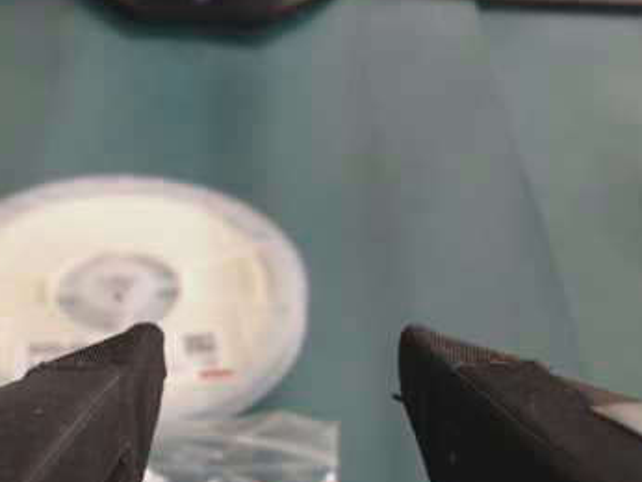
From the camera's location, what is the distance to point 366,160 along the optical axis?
596 mm

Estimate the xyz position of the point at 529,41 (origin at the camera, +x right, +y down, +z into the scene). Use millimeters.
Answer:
(122, -116, 703)

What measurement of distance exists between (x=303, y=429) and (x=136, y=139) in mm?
206

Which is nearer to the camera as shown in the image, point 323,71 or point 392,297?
point 392,297

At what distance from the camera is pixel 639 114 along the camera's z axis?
651mm

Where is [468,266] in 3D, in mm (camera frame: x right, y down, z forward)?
(67, 11, 539)

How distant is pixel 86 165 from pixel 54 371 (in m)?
0.464

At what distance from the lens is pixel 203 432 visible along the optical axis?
44.5 centimetres

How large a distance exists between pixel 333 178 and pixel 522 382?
18.15 inches

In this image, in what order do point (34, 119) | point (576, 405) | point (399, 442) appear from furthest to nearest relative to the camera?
point (34, 119), point (399, 442), point (576, 405)

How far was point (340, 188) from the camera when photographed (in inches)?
22.64

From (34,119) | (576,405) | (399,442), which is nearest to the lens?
(576,405)

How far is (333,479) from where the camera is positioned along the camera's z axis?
0.435 m

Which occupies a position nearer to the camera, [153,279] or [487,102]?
[153,279]

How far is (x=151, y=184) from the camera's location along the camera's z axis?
55.9 centimetres

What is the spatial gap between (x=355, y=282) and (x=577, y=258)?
107 millimetres

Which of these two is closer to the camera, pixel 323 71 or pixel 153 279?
pixel 153 279

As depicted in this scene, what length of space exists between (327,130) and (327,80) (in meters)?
0.049

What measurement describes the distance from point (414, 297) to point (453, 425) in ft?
1.267

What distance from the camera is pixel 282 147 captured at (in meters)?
0.599

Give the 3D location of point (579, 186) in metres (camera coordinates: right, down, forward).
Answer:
(0.128, -0.027, 0.594)

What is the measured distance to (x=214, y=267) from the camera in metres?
0.518

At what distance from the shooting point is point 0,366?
46.1 centimetres
